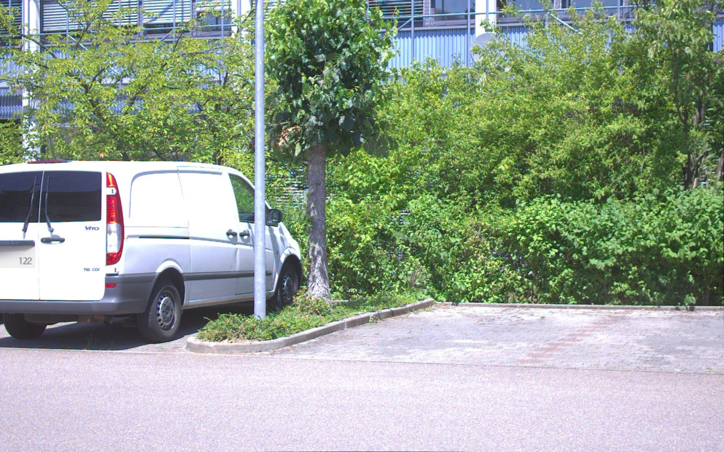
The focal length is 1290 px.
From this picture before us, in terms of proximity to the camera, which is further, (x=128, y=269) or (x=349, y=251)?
(x=349, y=251)

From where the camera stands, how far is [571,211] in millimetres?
16466

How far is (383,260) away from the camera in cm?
1744

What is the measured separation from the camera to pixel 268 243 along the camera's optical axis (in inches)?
515

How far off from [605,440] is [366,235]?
9.44 meters

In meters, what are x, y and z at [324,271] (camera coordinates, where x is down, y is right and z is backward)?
(0.56, -0.39, -14.51)

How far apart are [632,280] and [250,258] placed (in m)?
4.88

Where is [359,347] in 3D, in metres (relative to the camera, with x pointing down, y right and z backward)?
(1.24, 0.00, -12.72)

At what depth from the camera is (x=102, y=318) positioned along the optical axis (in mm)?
12915

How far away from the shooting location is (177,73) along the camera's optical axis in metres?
20.2

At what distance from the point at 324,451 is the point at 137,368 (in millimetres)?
4139

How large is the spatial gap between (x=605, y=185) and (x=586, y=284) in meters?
1.32

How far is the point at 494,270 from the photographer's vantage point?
16691 mm

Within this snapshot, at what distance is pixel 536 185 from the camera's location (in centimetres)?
1712

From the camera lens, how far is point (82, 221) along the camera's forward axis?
12.8 m

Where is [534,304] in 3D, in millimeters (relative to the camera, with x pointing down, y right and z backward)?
(1053, 2212, -16360)

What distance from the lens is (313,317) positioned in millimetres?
13955

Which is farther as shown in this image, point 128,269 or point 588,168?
point 588,168

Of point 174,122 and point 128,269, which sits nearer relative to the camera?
point 128,269

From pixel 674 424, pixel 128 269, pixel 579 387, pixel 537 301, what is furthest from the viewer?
pixel 537 301

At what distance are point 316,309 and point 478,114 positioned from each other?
556 centimetres

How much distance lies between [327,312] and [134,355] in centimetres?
267

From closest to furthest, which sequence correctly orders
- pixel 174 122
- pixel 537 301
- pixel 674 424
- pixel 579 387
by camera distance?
pixel 674 424 < pixel 579 387 < pixel 537 301 < pixel 174 122
